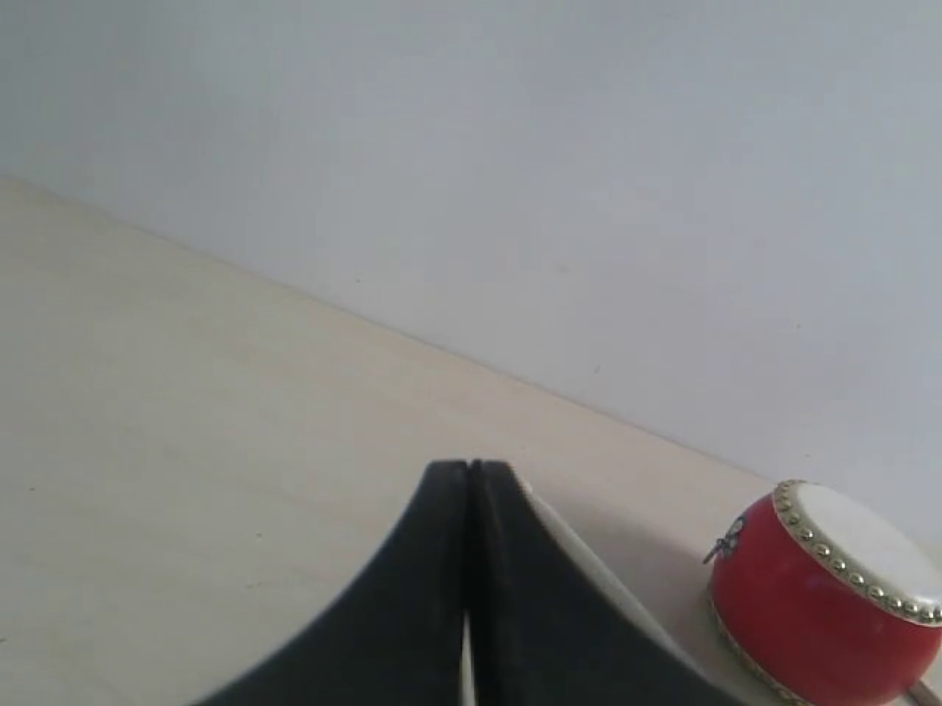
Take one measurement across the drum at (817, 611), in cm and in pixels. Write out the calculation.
Physical size ≈ 13.6 cm
Endpoints: (756, 673), (897, 533)
Apparent size = √((897 - 756)² + (673 - 533)²) = 199 px
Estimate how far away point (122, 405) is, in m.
0.450
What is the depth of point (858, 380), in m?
0.726
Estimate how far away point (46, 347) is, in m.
0.467
